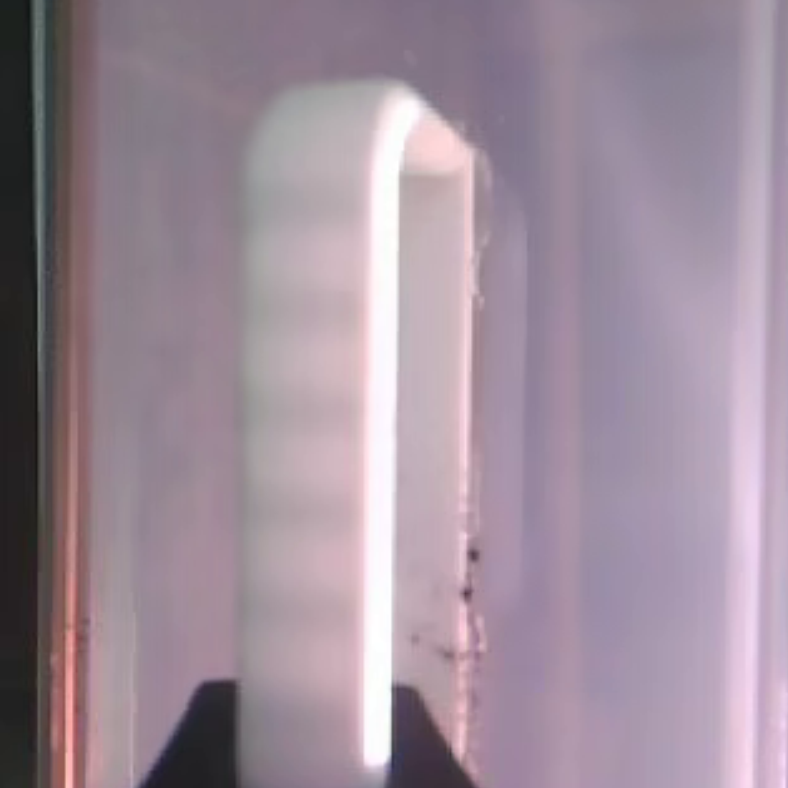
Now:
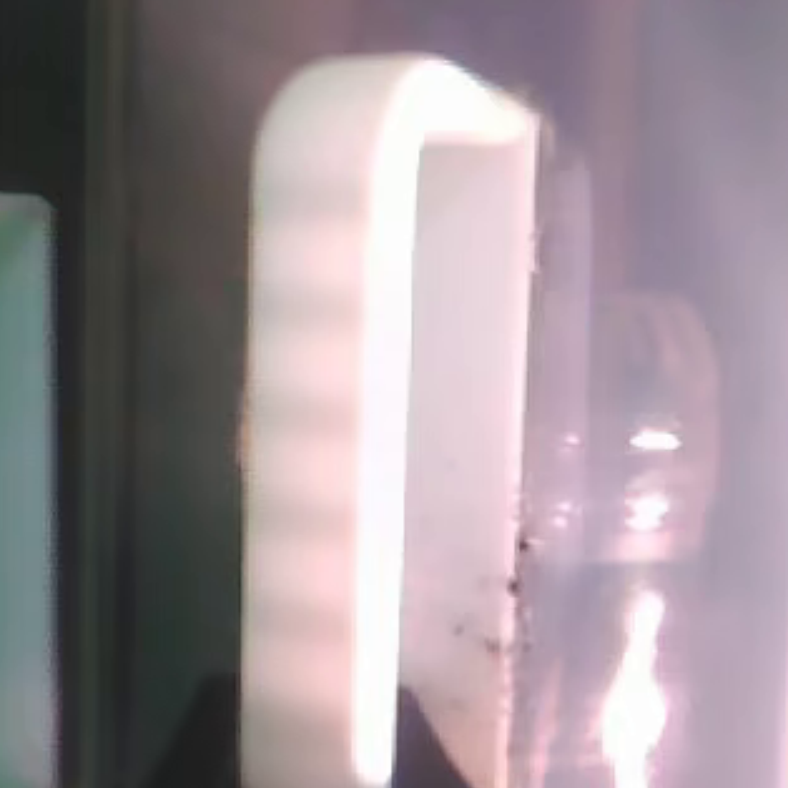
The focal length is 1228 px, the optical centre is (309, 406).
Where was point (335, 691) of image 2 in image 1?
moved
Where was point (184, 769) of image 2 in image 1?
on the gripper
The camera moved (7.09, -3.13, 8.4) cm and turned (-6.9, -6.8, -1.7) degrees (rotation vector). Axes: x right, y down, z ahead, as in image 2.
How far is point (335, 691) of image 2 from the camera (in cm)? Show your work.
In image 1: it moved, so can't triangulate
Depth ≈ 9.3 cm
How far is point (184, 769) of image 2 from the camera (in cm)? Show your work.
In image 1: it moves with the camera, so can't triangulate
Depth ≈ 9.6 cm
